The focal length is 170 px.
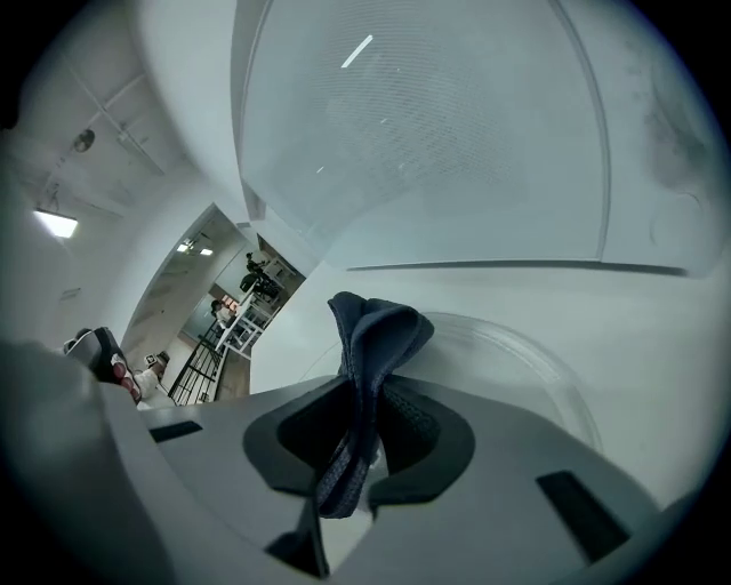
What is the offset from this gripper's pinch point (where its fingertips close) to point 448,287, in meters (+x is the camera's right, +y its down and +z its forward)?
(0.092, -0.055, 0.059)

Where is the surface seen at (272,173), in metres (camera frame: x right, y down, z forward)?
(-0.114, -0.144, 0.175)

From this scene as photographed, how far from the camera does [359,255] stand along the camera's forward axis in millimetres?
242

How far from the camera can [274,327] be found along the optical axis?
0.454 metres

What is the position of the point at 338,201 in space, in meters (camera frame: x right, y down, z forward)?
(-0.027, -0.090, 0.164)

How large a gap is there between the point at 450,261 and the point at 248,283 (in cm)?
576.8

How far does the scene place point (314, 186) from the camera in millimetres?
162

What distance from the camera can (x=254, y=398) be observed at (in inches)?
2.61

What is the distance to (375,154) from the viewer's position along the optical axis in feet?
0.327

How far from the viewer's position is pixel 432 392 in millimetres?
71

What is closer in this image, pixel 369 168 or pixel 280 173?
pixel 369 168

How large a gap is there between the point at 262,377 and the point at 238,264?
21.333 feet

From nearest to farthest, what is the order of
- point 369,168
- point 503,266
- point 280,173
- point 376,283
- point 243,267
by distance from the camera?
1. point 369,168
2. point 503,266
3. point 280,173
4. point 376,283
5. point 243,267

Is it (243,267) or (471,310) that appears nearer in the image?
(471,310)

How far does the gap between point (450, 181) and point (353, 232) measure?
5.10 inches

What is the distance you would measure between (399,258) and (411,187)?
9.5 centimetres

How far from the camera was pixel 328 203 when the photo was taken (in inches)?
6.94

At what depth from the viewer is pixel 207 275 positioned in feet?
15.096

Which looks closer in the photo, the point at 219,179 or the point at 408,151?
the point at 408,151

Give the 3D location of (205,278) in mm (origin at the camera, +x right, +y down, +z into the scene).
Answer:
(-5363, -380, 4561)

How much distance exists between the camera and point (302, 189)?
0.576ft

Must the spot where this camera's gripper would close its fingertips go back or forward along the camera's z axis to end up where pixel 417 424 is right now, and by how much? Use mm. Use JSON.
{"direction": "back", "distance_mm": 43}

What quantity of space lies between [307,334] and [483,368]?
0.279m

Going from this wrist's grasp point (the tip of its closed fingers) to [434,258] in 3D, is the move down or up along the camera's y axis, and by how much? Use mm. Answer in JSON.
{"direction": "up", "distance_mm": 83}

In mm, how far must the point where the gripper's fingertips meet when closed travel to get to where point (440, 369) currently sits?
70

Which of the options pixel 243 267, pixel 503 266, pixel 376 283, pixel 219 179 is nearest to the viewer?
pixel 503 266

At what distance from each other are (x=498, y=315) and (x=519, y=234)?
62 millimetres
